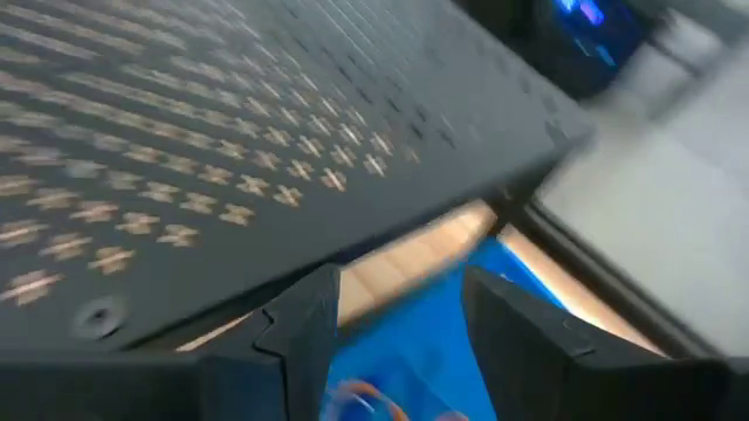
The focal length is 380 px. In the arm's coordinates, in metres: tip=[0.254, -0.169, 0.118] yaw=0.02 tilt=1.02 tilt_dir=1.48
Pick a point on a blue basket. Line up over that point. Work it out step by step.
Blue basket: pixel (410, 352)
Where the gripper would land: (349, 383)
Offset right in the image ≈ 0.036 m
Offset up in the image ≈ 0.019 m
Image right, in the arm's axes = (cos(yaw), sin(yaw)) = (cos(0.02), sin(0.02)) = (1.000, 0.020)
Image up, in the arm's axes = (-sin(yaw), cos(yaw)) = (-0.020, 1.000)
Move = offset right * image right + offset up * image up = 0.036 * (1.000, 0.020) + 0.019 * (-0.020, 1.000) = (0.036, 0.020) m
Target = tip + move = (0.254, -0.169) + (0.036, 0.020) = (0.290, -0.149) m
Distance to move = sqrt(0.036^2 + 0.020^2) = 0.041 m
Already lined up (within 0.02 m)? 0.041 >= 0.02, so no
